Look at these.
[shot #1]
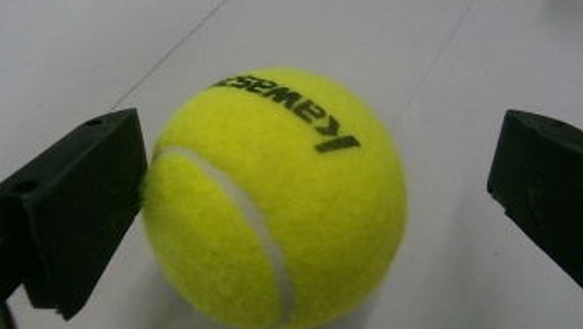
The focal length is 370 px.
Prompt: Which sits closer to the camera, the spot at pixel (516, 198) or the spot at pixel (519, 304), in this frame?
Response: spot at pixel (516, 198)

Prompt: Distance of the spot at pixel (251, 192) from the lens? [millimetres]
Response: 72

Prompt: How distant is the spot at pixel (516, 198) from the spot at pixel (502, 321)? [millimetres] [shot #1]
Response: 64

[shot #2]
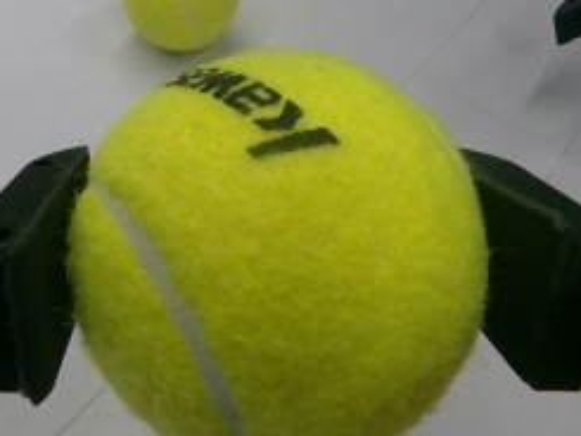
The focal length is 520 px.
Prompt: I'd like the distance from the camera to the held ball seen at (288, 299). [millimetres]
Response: 67

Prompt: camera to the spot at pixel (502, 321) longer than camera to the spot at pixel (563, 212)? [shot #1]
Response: yes

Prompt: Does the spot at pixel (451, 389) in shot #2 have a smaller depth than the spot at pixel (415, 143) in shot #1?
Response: no

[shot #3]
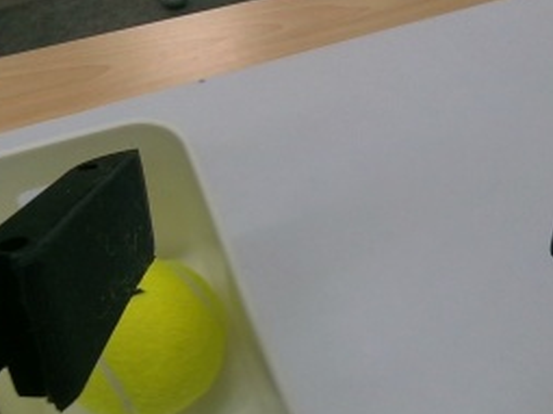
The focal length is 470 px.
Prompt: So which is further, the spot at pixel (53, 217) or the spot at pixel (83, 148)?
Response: spot at pixel (83, 148)

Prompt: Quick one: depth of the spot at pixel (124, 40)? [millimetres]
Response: 393

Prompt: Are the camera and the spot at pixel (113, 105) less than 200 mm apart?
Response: no

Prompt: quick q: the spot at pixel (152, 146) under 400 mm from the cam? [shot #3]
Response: yes

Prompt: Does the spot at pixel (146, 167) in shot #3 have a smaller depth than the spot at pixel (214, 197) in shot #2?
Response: no

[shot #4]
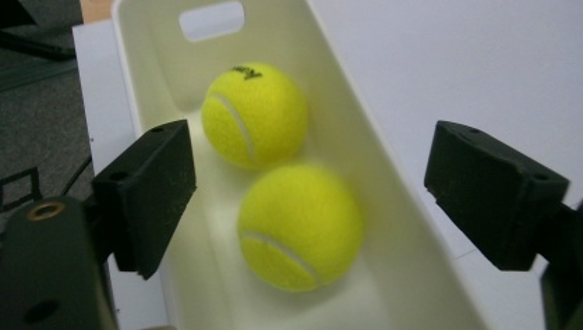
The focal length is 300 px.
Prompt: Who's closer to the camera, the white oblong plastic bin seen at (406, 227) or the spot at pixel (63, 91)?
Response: white oblong plastic bin seen at (406, 227)

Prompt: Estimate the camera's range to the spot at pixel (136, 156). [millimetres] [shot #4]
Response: 78

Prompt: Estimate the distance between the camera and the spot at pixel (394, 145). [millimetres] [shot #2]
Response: 78

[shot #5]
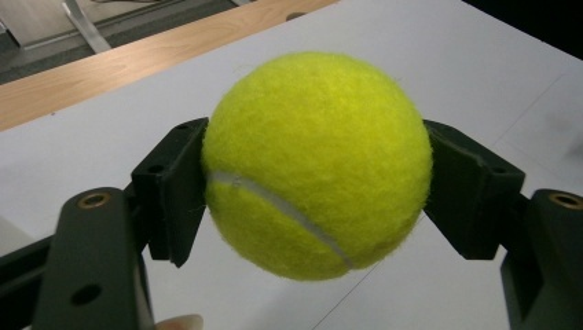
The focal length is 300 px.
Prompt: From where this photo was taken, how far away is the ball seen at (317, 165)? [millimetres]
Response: 72

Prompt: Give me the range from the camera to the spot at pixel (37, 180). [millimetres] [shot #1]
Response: 63

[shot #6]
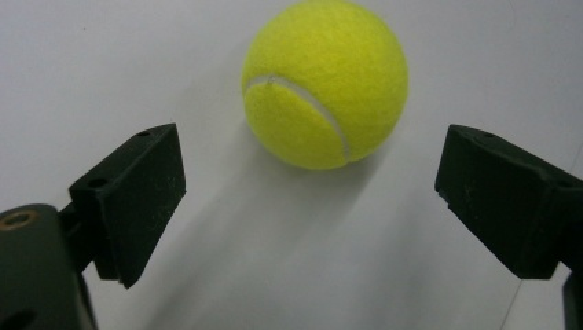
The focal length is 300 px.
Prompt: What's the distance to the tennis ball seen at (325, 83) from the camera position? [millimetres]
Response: 96

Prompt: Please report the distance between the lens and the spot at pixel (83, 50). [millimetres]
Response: 158

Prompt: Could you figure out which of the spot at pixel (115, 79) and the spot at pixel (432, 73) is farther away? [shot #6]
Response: spot at pixel (432, 73)

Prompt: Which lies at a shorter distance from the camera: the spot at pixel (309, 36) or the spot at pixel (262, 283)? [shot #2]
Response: spot at pixel (262, 283)

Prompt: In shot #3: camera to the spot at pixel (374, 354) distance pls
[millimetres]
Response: 234

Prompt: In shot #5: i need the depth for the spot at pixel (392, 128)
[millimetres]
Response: 77

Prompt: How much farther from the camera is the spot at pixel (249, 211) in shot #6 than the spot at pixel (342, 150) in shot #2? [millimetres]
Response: 61

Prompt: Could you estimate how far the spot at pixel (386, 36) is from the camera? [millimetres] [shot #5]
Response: 420

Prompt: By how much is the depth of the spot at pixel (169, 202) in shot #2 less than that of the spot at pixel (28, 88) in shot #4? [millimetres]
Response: 1048

